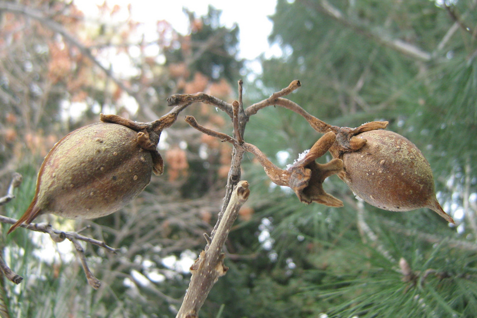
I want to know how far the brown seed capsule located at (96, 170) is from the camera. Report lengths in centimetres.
10.0
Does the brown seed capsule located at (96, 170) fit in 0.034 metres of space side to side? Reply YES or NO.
YES
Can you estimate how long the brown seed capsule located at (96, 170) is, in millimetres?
47
